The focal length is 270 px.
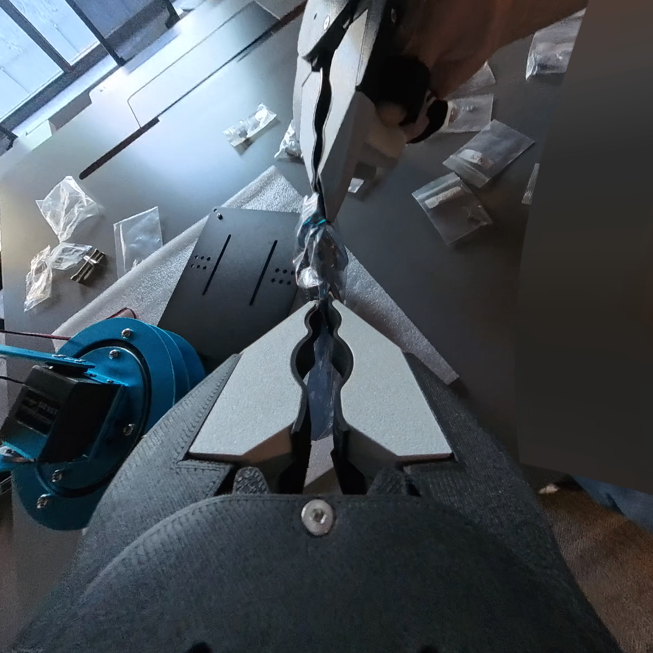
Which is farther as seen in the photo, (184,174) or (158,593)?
(184,174)

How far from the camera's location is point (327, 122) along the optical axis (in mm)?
159

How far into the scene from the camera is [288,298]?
23.5 centimetres

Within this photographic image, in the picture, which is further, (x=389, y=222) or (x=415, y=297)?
(x=389, y=222)

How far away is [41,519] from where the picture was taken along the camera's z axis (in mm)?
150

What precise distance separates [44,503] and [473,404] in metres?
0.26

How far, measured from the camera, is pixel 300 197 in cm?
27.6

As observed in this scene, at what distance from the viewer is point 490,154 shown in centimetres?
23.6

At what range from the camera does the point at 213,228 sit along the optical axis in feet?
0.94

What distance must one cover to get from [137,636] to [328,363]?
0.11m

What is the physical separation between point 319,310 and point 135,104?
21.40 inches

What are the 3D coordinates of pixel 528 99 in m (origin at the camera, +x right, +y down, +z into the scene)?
(0.179, -0.202, 0.244)

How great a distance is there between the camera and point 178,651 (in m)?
0.04

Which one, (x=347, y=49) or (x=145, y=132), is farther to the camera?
(x=145, y=132)

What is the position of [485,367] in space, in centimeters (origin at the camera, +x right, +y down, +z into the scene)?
(10.9, 2.8, 18.8)

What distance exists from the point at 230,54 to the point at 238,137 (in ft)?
0.61

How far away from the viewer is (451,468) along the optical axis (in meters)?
0.06
